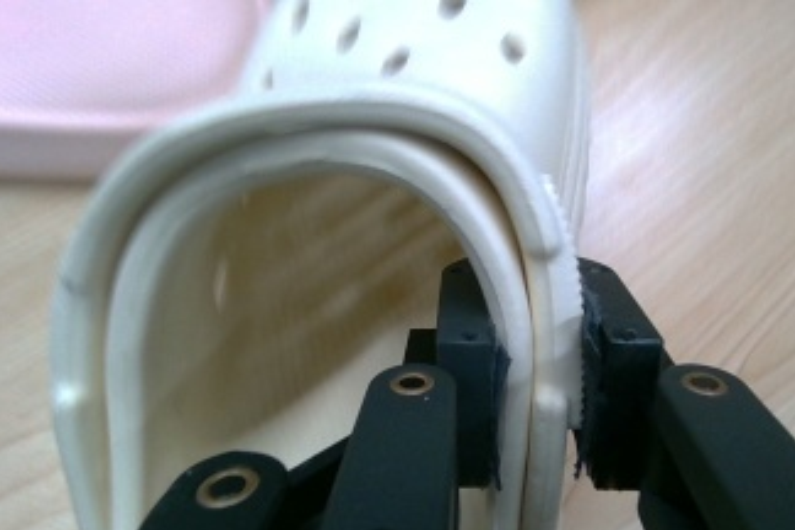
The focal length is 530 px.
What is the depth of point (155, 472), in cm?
10.1
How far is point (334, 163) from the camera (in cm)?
8.2
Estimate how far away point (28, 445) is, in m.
0.154
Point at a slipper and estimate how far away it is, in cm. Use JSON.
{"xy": [258, 246], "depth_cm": 17.3}
